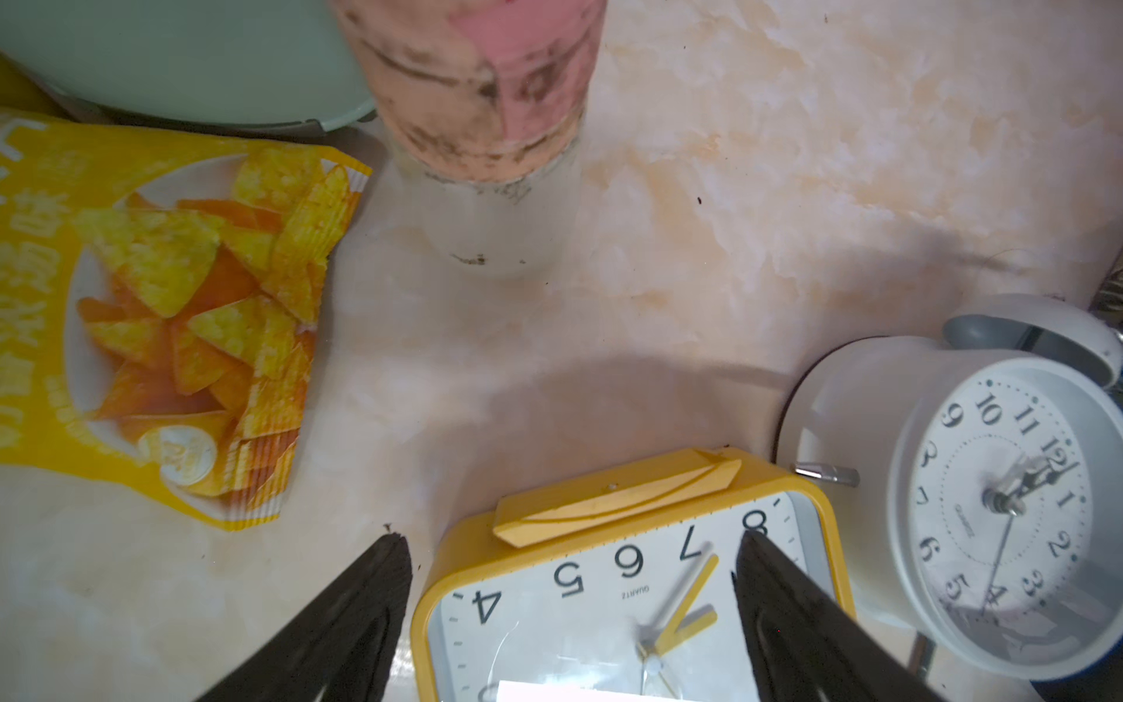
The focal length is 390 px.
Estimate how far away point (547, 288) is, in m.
0.167
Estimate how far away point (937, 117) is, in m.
0.197
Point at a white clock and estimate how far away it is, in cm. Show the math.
Location: (977, 432)
Edges: (949, 319), (949, 648)
Size in the image = 648 - 319 = 329 px
Actual size ≈ 11.7 cm
Depth = focal length × actual size / size in the image = 390 × 11.7 / 329 = 13.9 cm
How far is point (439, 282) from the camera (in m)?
0.162
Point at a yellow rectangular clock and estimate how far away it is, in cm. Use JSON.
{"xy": [579, 588], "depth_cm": 13.9}
